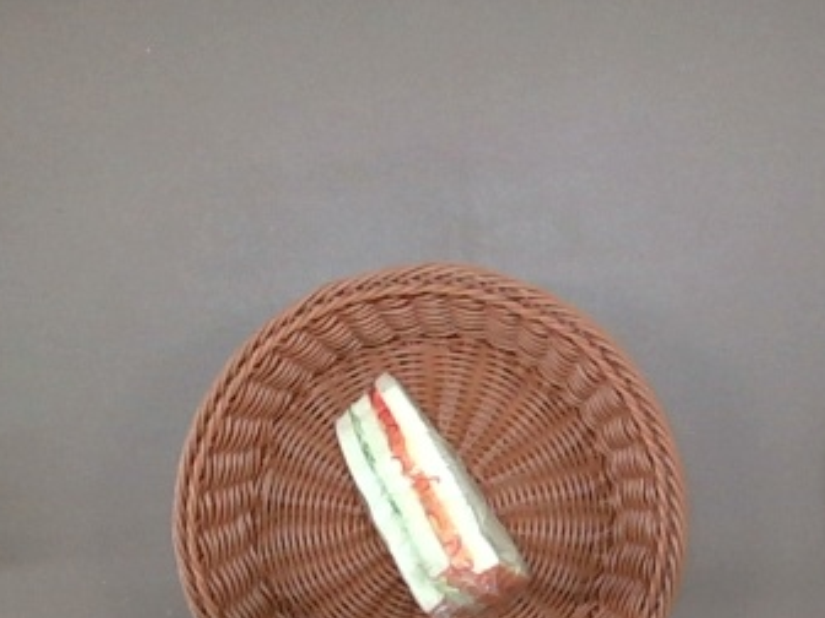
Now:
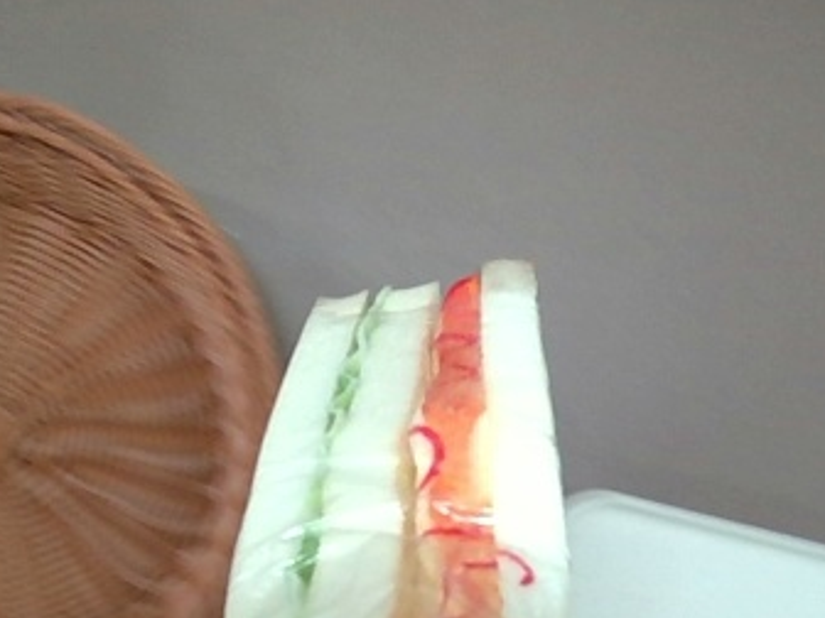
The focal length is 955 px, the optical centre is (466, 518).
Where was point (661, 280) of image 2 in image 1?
out of view
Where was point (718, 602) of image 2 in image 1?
out of view
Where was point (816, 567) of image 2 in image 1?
out of view
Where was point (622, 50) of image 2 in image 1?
[803, 59]
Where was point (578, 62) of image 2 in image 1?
[772, 81]
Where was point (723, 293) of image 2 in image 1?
out of view
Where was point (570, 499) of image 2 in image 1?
out of view
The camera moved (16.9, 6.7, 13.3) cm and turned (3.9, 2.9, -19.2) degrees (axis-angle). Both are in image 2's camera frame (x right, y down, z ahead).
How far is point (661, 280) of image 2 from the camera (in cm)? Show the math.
Match in image 1: out of view, so can't triangulate
Depth ≈ 46.5 cm
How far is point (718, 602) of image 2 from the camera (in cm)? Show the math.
Match in image 1: out of view, so can't triangulate
Depth ≈ 47.3 cm
